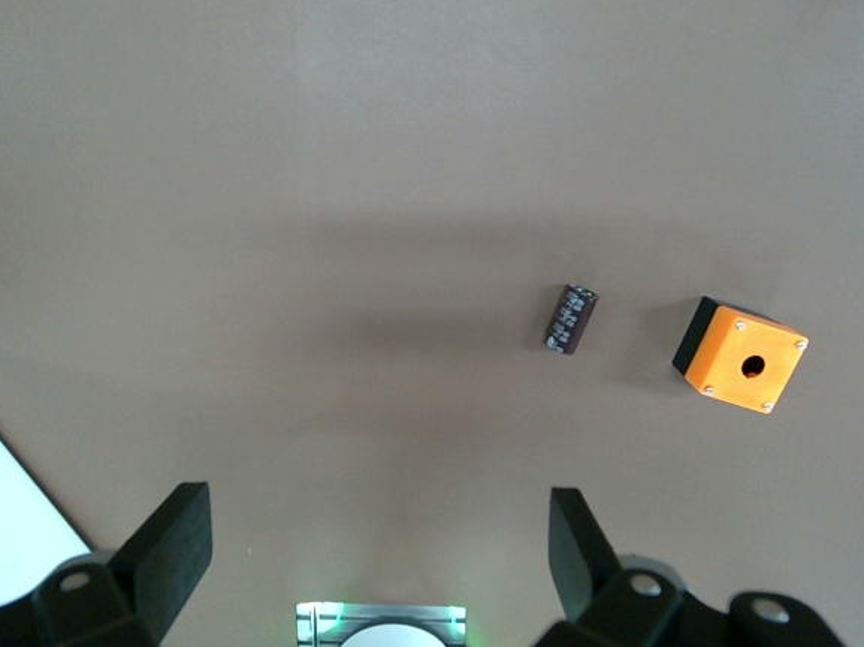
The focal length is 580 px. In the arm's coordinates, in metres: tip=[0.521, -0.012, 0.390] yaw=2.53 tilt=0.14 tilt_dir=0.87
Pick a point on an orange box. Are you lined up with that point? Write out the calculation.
Orange box: pixel (742, 356)
Going straight down, the gripper lands at: (412, 246)
Gap right in the picture: about 0.289 m
Gap up in the picture: about -0.089 m
Picture right, in the arm's axes = (cos(yaw), sin(yaw)) = (cos(2.53), sin(2.53)) = (-0.819, 0.574)
Picture up, in the arm's axes = (-sin(yaw), cos(yaw)) = (-0.574, -0.819)
Move = gap right * picture right + gap up * picture up = 0.289 * (-0.819, 0.574) + (-0.089) * (-0.574, -0.819) = (-0.186, 0.239) m
Target = tip + move = (0.521, -0.012) + (-0.186, 0.239) = (0.335, 0.227) m
Length of the move = sqrt((-0.186)^2 + 0.239^2) = 0.303 m
Lined up (within 0.02 m)? 0.303 >= 0.02, so no
